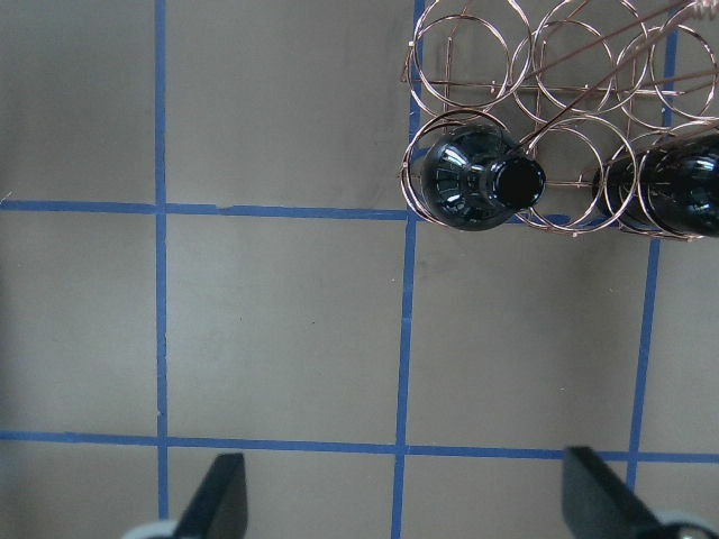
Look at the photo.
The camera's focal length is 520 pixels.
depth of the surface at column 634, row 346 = 52cm
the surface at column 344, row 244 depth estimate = 51cm
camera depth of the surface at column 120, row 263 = 51cm
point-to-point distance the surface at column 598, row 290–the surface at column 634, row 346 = 7cm
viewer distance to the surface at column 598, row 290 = 51cm
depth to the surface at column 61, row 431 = 54cm
